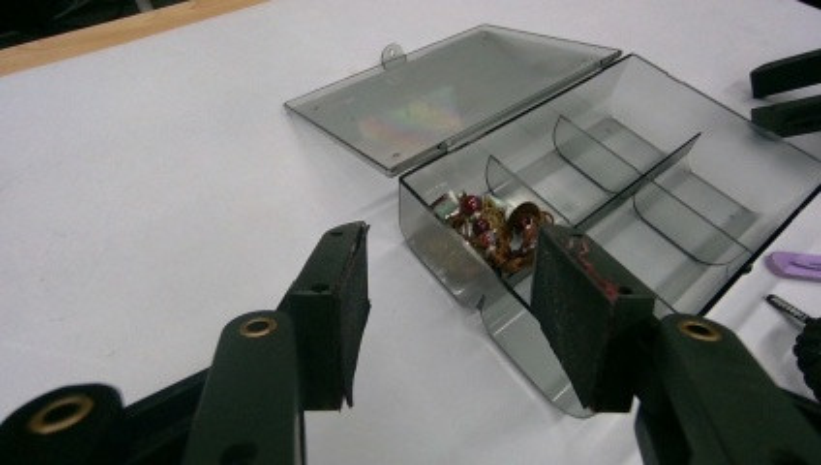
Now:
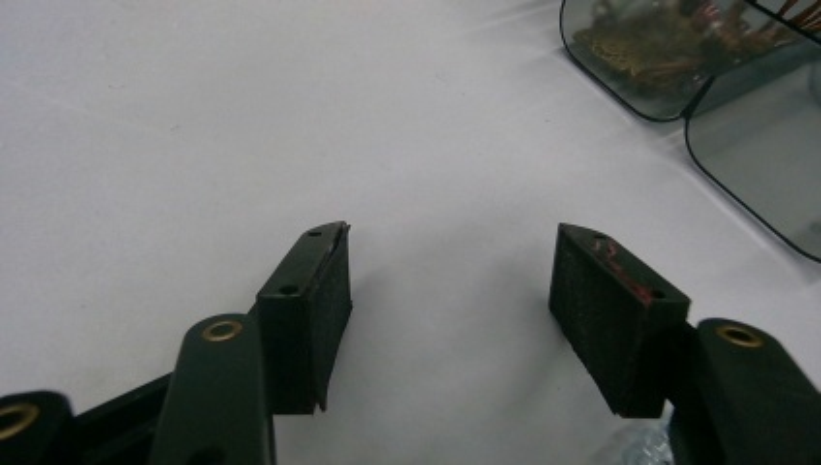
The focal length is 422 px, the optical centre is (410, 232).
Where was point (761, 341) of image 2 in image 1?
on the gripper
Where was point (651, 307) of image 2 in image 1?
on the gripper
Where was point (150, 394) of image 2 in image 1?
on the gripper
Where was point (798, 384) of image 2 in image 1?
on the gripper
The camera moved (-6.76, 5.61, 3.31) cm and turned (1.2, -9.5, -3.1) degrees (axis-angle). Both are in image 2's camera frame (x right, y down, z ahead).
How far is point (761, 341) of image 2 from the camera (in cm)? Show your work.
In image 1: it moves with the camera, so can't triangulate
Depth ≈ 6.7 cm
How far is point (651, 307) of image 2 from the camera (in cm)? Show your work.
In image 1: it moves with the camera, so can't triangulate
Depth ≈ 7.4 cm
